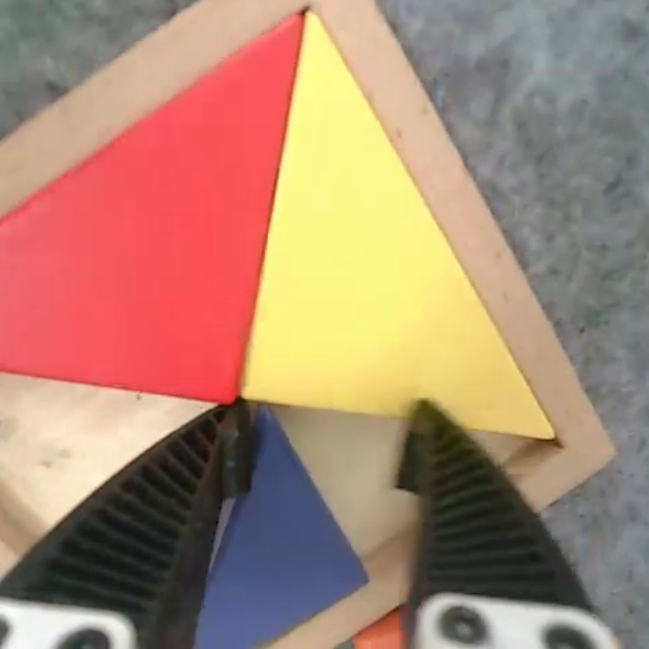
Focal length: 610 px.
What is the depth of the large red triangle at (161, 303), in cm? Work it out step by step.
Physical size ≈ 4.9 cm
Edges: (70, 173), (229, 400)
Size in pixels = √((229 - 70)² + (400 - 173)²) = 277 px
Depth = focal length · physical size / size in pixels = 610 · 4.9 / 277 = 10.8 cm
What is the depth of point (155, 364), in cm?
11.3
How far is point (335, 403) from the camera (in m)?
0.123
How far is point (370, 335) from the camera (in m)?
0.121
